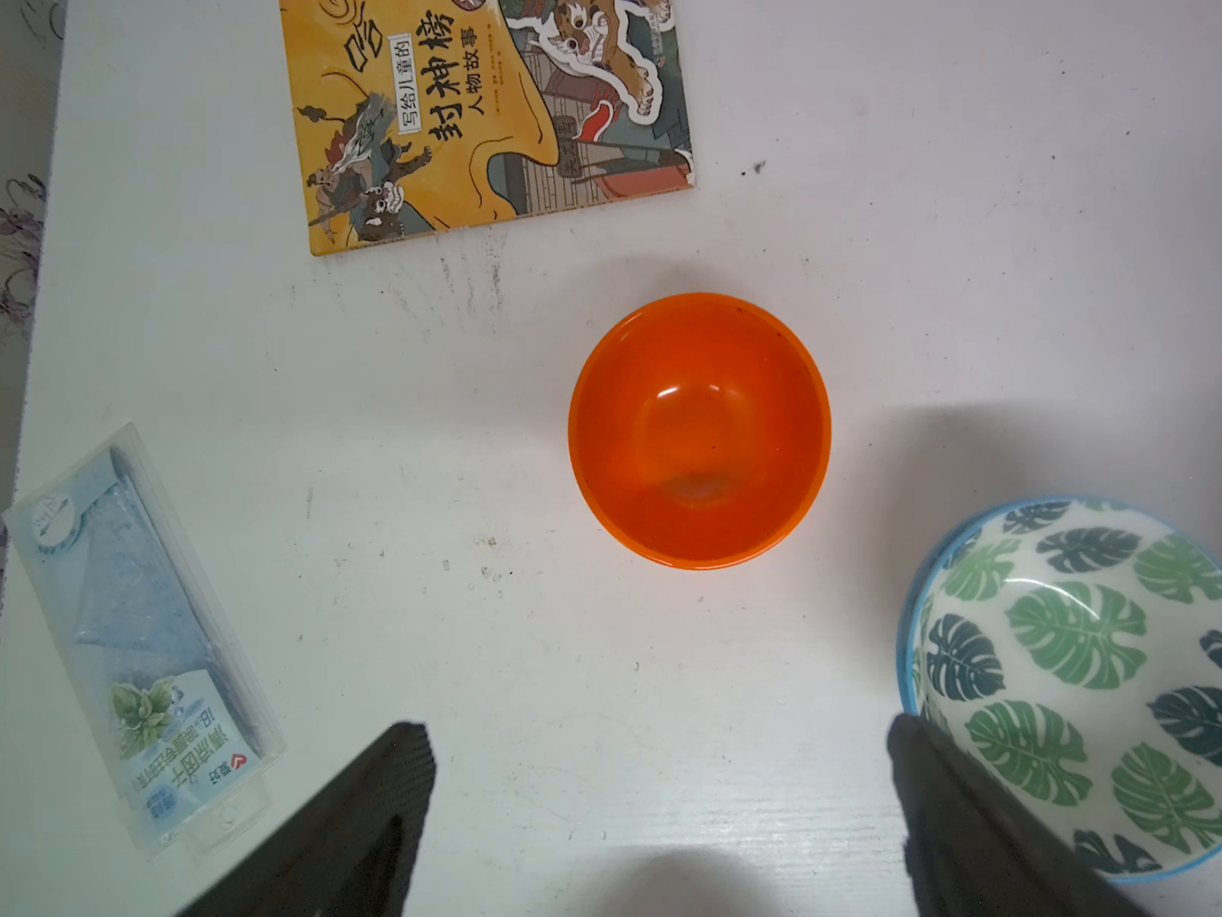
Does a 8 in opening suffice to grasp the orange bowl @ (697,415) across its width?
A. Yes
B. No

A

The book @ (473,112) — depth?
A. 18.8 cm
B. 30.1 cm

B

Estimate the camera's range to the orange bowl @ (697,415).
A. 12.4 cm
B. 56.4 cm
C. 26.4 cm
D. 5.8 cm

C

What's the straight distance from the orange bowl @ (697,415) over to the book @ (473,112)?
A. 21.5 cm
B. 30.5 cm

A

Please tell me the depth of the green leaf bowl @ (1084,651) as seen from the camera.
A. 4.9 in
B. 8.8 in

B

